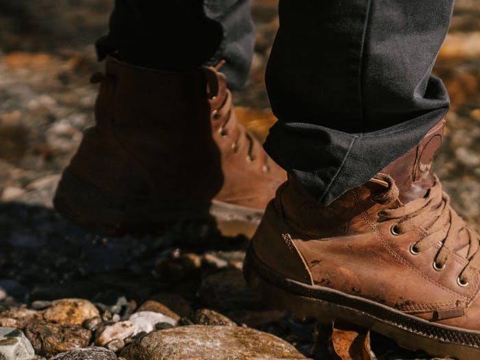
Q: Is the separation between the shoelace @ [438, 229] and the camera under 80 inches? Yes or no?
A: yes
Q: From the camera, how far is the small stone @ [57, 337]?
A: 36.0 inches
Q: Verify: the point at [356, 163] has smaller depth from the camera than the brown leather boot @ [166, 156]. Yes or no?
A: yes
